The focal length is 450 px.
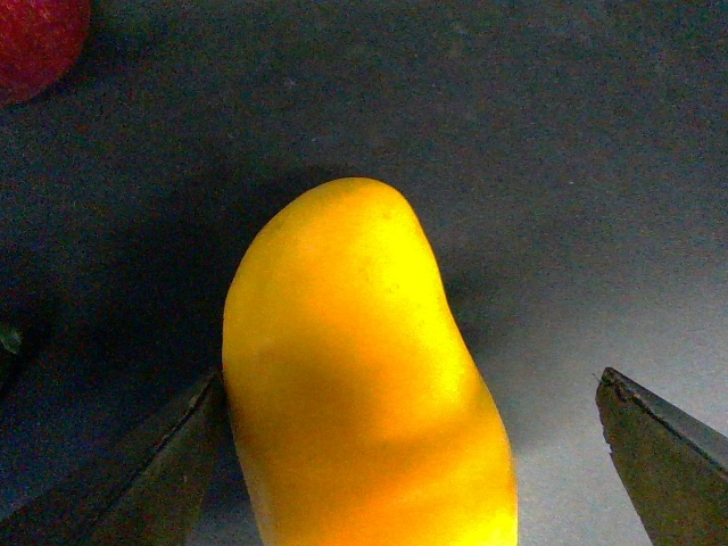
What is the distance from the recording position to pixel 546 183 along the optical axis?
0.15 m

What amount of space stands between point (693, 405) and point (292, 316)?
14.1cm

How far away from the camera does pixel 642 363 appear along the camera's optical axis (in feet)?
0.49

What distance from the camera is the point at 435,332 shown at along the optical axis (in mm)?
92

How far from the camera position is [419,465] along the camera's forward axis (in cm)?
8.3

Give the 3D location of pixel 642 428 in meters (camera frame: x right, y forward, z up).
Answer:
(0.053, 0.085, -0.028)

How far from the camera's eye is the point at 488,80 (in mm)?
154

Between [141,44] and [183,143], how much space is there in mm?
37

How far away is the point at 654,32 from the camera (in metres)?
0.16

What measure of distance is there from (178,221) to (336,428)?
0.09m

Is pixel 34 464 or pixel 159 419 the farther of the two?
pixel 34 464

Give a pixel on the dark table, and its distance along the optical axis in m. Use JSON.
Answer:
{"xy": [570, 172], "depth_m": 0.153}

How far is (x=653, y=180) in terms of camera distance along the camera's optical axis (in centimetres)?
15.5

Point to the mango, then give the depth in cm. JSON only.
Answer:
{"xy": [352, 375], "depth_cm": 8.5}

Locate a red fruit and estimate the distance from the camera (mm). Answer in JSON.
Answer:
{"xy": [33, 33], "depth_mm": 123}

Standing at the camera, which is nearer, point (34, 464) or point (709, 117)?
point (34, 464)

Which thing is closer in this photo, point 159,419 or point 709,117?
point 159,419

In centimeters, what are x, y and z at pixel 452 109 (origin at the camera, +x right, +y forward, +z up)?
(2.9, 15.2, 5.7)

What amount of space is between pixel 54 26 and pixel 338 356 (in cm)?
12.9

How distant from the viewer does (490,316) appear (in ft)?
0.47
